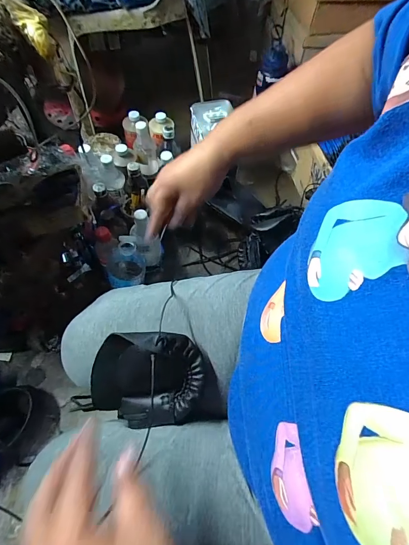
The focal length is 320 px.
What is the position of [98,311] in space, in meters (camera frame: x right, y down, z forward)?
(-0.122, 0.044, 0.378)

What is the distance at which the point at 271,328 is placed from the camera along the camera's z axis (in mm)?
228

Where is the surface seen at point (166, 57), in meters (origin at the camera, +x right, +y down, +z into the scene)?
(-0.166, -0.953, 1.383)

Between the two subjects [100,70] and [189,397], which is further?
[100,70]

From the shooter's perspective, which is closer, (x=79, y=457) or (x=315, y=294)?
(x=315, y=294)

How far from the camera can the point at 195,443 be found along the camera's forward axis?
1.060ft

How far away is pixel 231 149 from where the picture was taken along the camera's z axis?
1.152 feet

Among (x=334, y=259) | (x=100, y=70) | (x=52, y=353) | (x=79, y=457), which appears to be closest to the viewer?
(x=334, y=259)

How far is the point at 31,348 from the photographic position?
2.406 feet

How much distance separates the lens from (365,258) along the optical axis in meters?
0.152

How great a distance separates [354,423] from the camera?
5.37 inches

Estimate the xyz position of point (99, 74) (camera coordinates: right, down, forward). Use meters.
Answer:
(-0.305, -0.577, 0.917)

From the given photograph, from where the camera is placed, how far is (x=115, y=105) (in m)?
1.020

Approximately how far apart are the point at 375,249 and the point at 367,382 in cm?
6.0

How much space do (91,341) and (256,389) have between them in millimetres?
213

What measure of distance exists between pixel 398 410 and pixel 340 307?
48mm

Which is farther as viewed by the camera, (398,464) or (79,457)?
(79,457)

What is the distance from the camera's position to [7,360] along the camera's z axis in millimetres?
741

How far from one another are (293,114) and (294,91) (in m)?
0.022

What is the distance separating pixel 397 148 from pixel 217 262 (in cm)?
71.8

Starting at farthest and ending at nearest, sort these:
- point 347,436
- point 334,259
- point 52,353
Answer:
1. point 52,353
2. point 334,259
3. point 347,436

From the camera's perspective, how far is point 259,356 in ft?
0.751
